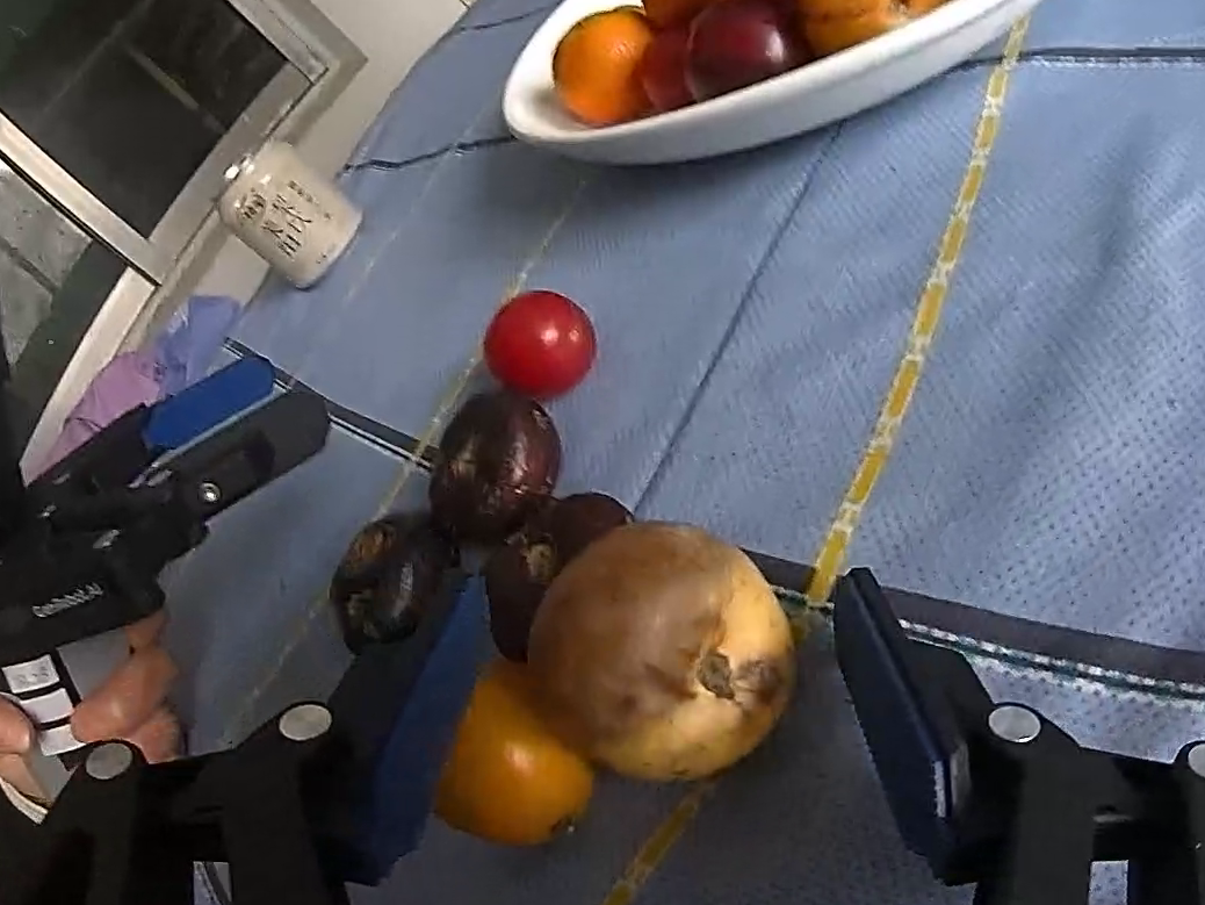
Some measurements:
Operator: depth check: the dried stem scar vs the shiny round red fruit @ (540, 340), which is farther
Reply in plain English.
Robot: The shiny round red fruit lies farther out.
Operator: How wide is the shiny round red fruit @ (540, 340), so I know how far to open the claw? No need to be exact. Reply in plain English.
Robot: Around 3 cm across.
Operator: Say the depth of the white oval ceramic bowl. No need to be exact. Reply in plain English.
Robot: That's 18 cm.
Operator: what is distance of the small glossy orange fruit @ (509, 753) to the camera
No need to be exact. Reply in plain English.
Robot: The camera is 11 cm from the small glossy orange fruit @ (509, 753).
Operator: The small glossy orange fruit @ (509, 753) and the dried stem scar @ (728, 673): distance? No need to be exact. Reply in plain English.
Robot: Around 4 cm, point to point.
